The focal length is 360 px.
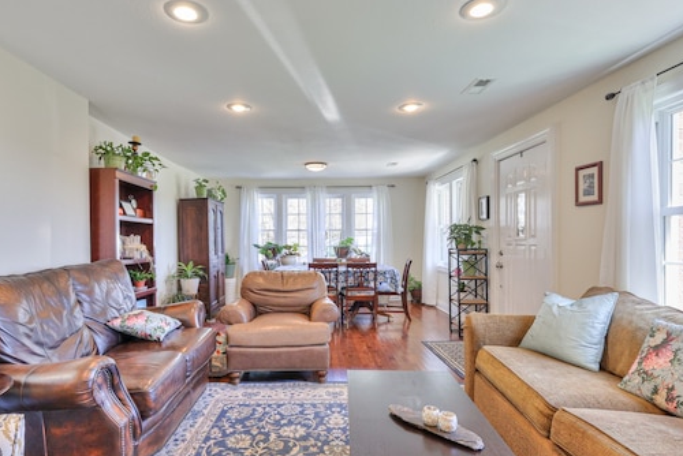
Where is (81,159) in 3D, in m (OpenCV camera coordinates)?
(-2.17, -0.57, 2.91)

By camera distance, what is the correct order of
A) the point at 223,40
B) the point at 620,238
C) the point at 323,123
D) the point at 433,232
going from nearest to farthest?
1. the point at 223,40
2. the point at 620,238
3. the point at 323,123
4. the point at 433,232

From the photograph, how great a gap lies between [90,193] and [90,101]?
0.77m

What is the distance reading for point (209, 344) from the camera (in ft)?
8.76

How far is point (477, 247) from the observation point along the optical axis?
4.87m

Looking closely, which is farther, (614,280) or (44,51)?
(614,280)

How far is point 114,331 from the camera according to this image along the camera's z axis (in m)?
2.47

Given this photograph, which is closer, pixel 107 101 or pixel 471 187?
pixel 107 101

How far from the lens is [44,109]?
2499mm

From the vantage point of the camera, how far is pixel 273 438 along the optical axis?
2077 millimetres

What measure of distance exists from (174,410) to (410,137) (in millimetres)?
3661

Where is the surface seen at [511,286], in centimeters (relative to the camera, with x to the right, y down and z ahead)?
(186, 65, 413)

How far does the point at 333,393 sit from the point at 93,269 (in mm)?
2023

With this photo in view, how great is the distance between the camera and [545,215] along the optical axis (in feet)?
11.7

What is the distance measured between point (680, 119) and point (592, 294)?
1.21 m

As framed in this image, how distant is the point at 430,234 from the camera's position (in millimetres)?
6681

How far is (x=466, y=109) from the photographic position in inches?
139

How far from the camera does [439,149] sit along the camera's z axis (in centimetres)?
506

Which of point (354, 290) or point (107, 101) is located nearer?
point (107, 101)

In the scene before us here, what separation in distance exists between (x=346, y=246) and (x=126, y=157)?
11.8 feet

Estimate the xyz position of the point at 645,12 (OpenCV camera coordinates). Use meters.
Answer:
(1.58, -1.12, 2.08)

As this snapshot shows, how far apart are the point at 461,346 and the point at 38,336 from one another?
3.78m

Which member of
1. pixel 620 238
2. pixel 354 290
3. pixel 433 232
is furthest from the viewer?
pixel 433 232
